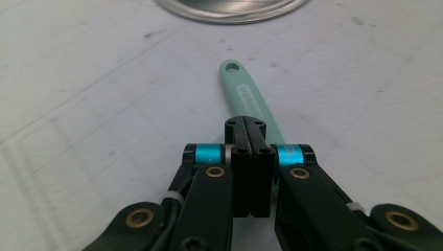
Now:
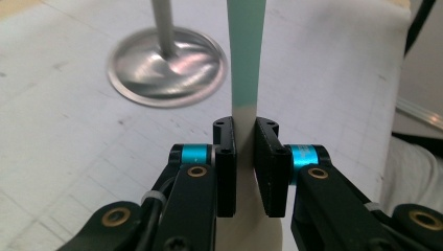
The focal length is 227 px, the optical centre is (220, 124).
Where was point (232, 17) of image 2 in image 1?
moved
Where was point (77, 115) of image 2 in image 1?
[97, 23]
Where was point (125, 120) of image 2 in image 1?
[155, 34]
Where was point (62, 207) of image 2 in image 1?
[37, 133]
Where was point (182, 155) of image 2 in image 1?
on the gripper
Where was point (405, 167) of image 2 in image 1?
out of view
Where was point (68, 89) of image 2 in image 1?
out of view
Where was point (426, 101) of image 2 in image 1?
out of view
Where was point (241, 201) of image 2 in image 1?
moved
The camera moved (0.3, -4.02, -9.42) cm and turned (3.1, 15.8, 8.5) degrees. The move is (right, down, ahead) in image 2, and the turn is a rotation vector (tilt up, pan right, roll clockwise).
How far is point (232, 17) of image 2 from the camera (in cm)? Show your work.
Same point in image 1: it moved, so can't triangulate
Depth ≈ 7.7 cm
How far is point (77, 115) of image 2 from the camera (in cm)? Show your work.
Same point in image 1: (97, 23)
Lens distortion: small
With the camera's turn undone = (97, 23) rotated by (-3.1, -15.8, -8.5) degrees = (-14, 44)
Disparity in x = -14 - 77 = -91 px
Pixels from centre = -14 - 220 = -234 px
Depth = (focal length · move right - pixels from centre · move ahead) / disparity = (227 · 0.3 - (-234) · (-9.42)) / (-91) = (68.1 - 2204.28) / (-91) = -2136.18 / (-91) = 23.5 cm
